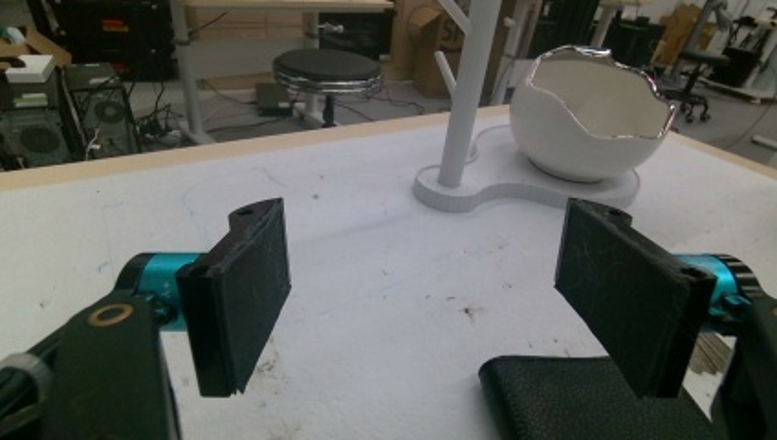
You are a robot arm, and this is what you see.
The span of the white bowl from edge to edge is 5 inches.
